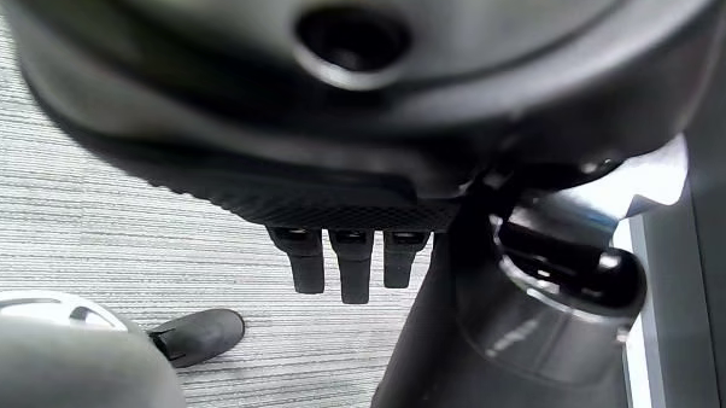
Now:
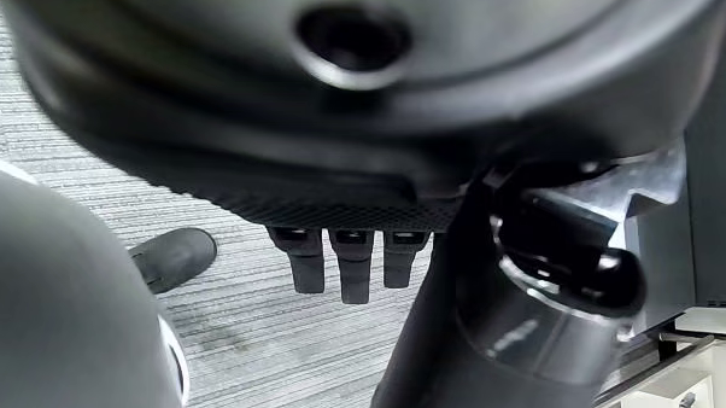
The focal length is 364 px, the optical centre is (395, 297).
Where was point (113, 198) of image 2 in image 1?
[163, 275]
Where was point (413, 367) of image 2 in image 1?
on the gripper
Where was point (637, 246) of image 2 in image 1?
[660, 378]
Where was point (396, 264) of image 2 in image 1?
on the gripper
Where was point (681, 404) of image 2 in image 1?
out of view
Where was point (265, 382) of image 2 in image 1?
out of view
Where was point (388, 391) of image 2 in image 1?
on the gripper
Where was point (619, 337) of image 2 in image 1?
on the gripper
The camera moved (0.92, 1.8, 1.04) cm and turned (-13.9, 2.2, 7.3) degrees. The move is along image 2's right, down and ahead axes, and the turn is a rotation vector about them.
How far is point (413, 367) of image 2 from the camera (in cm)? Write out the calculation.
Match in image 1: it moves with the camera, so can't triangulate
Depth by eye ≈ 6.6 cm
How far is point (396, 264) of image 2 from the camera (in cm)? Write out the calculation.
Match in image 1: it moves with the camera, so can't triangulate
Depth by eye ≈ 15.0 cm
